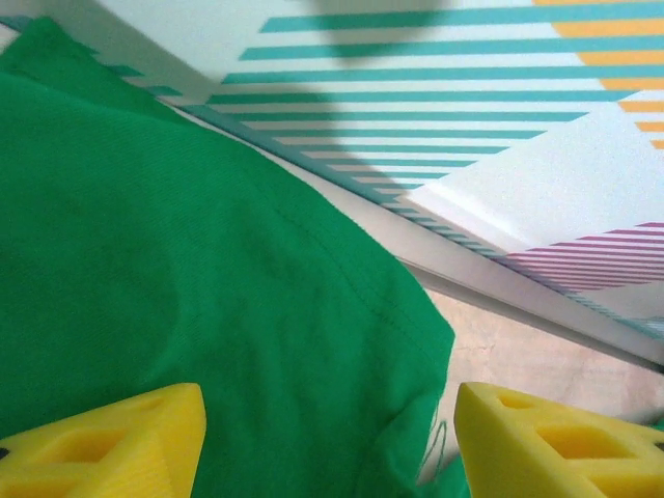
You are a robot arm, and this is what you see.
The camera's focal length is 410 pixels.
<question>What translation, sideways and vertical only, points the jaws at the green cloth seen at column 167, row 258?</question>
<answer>Left by 4.1cm and up by 2.5cm.</answer>
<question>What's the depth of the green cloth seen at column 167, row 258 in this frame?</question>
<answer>~10.4cm.</answer>
